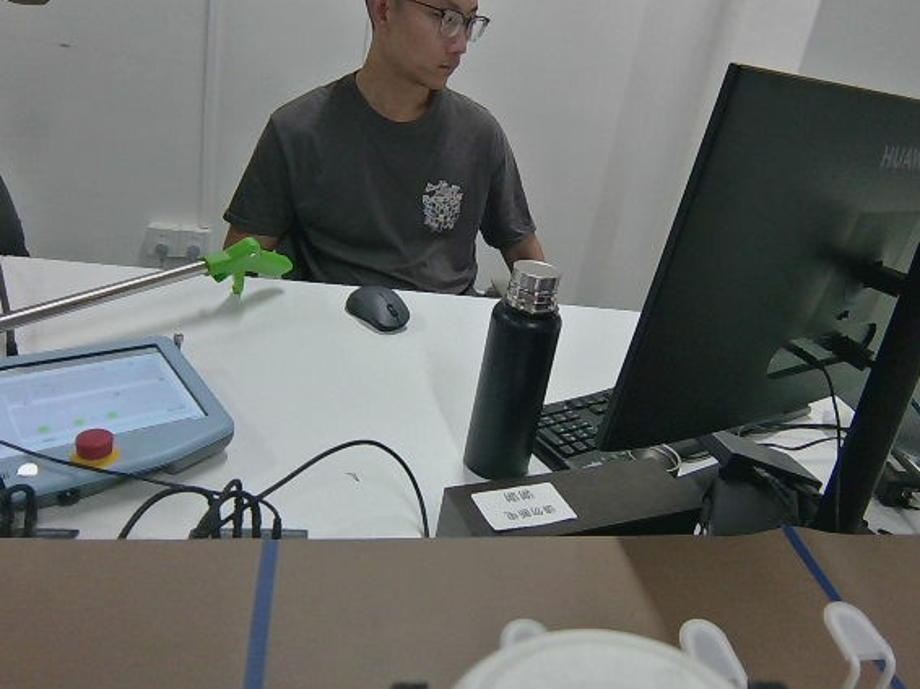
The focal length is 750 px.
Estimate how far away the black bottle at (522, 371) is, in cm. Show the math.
Physical size ≈ 6.6 cm
Opposite edges: (483, 364), (548, 377)
Size in the image = √((548 - 483)² + (377 - 364)²) = 66 px
Depth = focal length · physical size / size in the image = 750 · 6.6 / 66 = 75.0 cm
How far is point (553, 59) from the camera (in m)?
2.333
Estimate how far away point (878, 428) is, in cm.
69.0
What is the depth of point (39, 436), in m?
0.655
